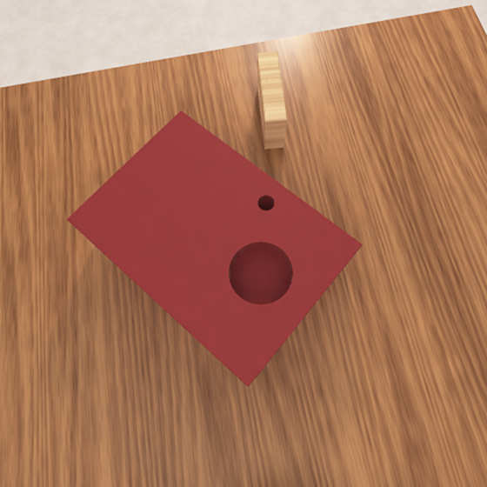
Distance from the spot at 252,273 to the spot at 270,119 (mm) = 123
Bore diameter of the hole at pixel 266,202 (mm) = 12
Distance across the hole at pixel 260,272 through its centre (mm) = 42
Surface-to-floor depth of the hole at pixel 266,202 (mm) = 15
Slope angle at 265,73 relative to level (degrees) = 1
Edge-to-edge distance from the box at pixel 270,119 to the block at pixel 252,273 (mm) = 38
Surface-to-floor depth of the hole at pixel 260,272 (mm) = 16
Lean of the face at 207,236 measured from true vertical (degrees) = 90
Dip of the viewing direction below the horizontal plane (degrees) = 72
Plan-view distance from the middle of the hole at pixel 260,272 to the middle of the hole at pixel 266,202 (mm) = 50
